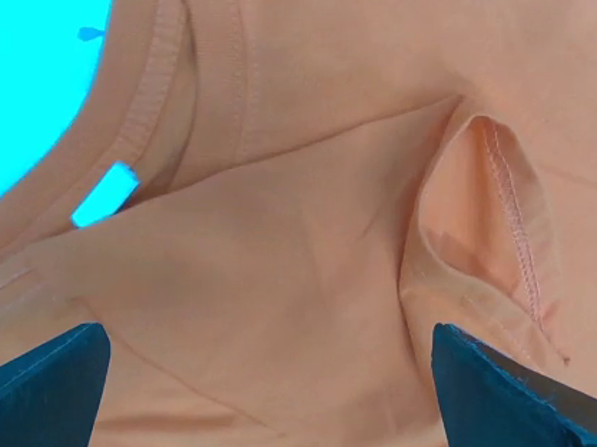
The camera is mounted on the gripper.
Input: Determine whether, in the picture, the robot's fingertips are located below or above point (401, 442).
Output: above
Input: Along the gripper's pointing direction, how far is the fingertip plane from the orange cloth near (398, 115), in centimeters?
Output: 10.2 centimeters
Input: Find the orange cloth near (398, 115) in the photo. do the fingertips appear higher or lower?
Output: lower
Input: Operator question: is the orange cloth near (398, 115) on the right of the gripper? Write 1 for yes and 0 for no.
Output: 1
